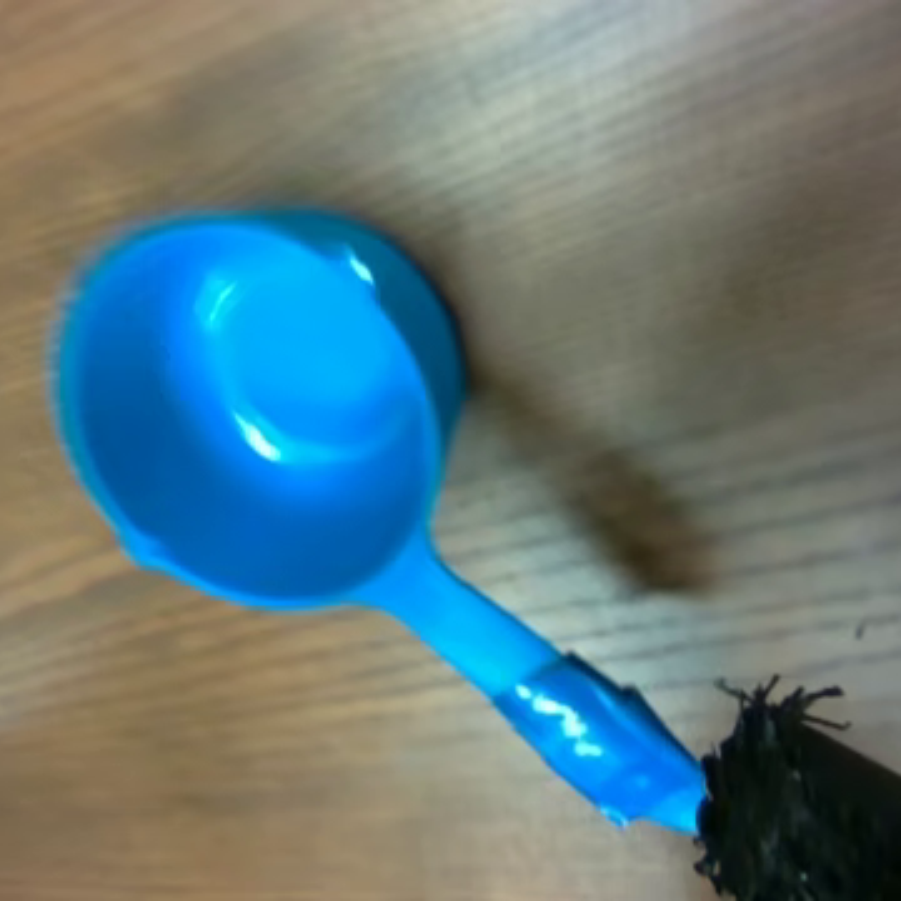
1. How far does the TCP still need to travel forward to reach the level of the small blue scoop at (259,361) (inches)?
Roughly 4.6 in.
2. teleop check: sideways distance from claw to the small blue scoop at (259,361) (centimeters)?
Left 1.9 cm.
